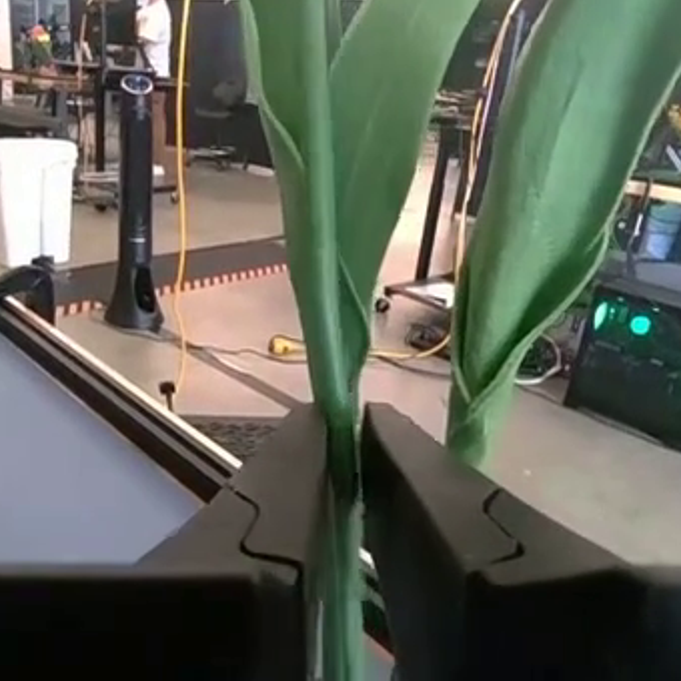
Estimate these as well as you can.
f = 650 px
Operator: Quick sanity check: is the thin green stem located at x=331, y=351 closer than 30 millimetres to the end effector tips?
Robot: Yes.
